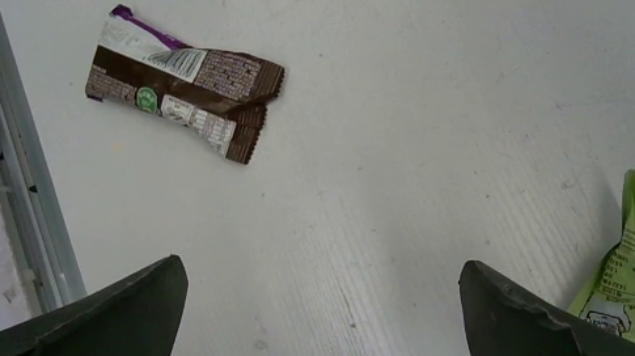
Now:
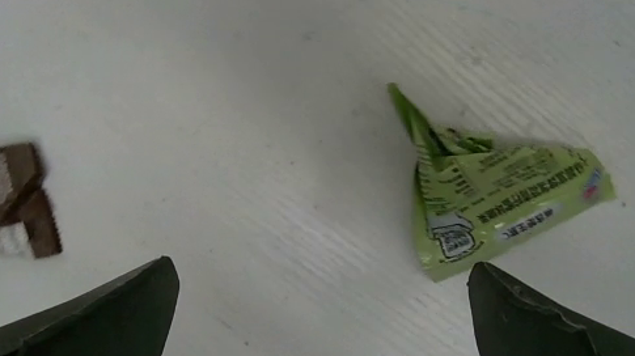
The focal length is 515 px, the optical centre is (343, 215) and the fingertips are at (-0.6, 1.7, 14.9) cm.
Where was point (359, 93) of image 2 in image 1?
[578, 171]
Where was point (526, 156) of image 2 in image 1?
out of view
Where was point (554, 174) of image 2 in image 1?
out of view
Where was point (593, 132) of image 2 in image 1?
out of view
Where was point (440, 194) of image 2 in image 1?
[624, 281]
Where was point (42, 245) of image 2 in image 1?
[237, 150]
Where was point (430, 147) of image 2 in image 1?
out of view
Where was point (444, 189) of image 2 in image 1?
[632, 278]
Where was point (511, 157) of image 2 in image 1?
out of view
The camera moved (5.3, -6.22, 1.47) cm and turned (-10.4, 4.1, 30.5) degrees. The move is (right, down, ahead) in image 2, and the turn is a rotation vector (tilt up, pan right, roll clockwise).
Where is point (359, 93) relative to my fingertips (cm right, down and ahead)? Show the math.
Match in image 1: (578, 171)
Lens distortion: small
Without the rotation = (578, 171) rotated by (10.4, -4.1, -30.5) degrees = (467, -27)
Parallax in y = -27 - 93 = -120 px
Pixels from centre = -27 - 215 = -242 px
Depth = (focal length · move down - pixels from centre · move ahead) / parallax = (515 · (-6.22) - (-242) · 1.47) / (-120) = (-3203.3 - (-355.74)) / (-120) = -2847.56 / (-120) = 23.7 cm
Right of the camera = (x - centre x) · depth / focal length = (359 - 343) · 23.7 / 515 = 0.7 cm
Down from the camera = (y - centre y) · depth / focal length = (93 - 215) · 23.7 / 515 = -5.6 cm
From the fingertips = (right, down, depth) - fingertips = (0.7, -5.6, 23.7) - (-0.6, 1.7, 14.9) = (1.3, -7.3, 8.8) cm
Would closing now pinch that exact spot? no
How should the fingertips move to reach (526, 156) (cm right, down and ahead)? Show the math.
Match in image 1: out of view, so can't triangulate
Estimated depth ≈ 19.2 cm
Right of the camera = (x - centre x) · depth / focal length = (526 - 343) · 19.2 / 515 = 6.8 cm
Down from the camera = (y - centre y) · depth / focal length = (156 - 215) · 19.2 / 515 = -2.2 cm
From the fingertips = (right, down, depth) - fingertips = (6.8, -2.2, 19.2) - (-0.6, 1.7, 14.9) = (7.4, -3.9, 4.3) cm
Would closing now pinch that exact spot? no
